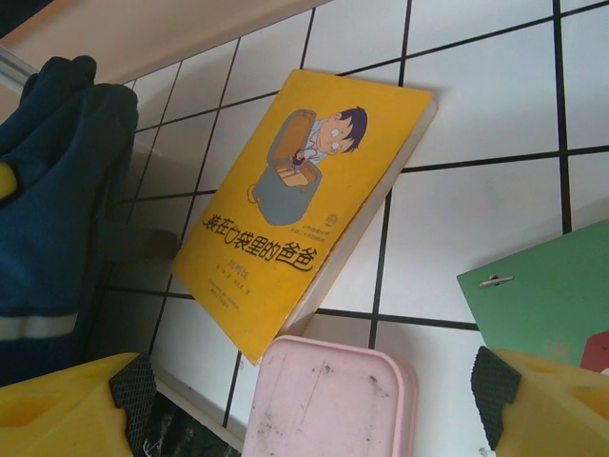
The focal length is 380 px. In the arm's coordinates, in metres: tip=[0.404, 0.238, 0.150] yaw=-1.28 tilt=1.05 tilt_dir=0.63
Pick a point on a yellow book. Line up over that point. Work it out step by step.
Yellow book: pixel (295, 205)
Spot straight below the gripper: (443, 400)
Gap right in the picture ≈ -0.075 m
Gap up in the picture ≈ 0.133 m
Picture right, in the arm's axes = (cos(yaw), sin(yaw)) = (cos(-1.28), sin(-1.28)) = (0.287, -0.958)
Picture up, in the arm's axes = (-sin(yaw), cos(yaw)) = (0.958, 0.287)
Move = gap right × picture right + gap up × picture up = -0.075 × (0.287, -0.958) + 0.133 × (0.958, 0.287) = (0.106, 0.110) m
Target = tip + move = (0.404, 0.238) + (0.106, 0.110) = (0.510, 0.348) m
Length of the move = √(0.106² + 0.110²) = 0.153 m
Already lined up (within 0.02 m)? 0.153 ≥ 0.02, so no
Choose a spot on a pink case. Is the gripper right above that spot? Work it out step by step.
Pink case: pixel (328, 400)
Spot straight below the gripper: (443, 400)
Gap right in the picture ≈ -0.051 m
Gap up in the picture ≈ 0.002 m
Picture right, in the arm's axes = (cos(yaw), sin(yaw)) = (cos(-1.28), sin(-1.28)) = (0.287, -0.958)
Picture up, in the arm's axes = (-sin(yaw), cos(yaw)) = (0.958, 0.287)
Move = gap right × picture right + gap up × picture up = -0.051 × (0.287, -0.958) + 0.002 × (0.958, 0.287) = (-0.013, 0.049) m
Target = tip + move = (0.404, 0.238) + (-0.013, 0.049) = (0.391, 0.287) m
Length of the move = √((-0.013)² + 0.049²) = 0.051 m
Lined up (within 0.02 m)? 0.051 ≥ 0.02, so no
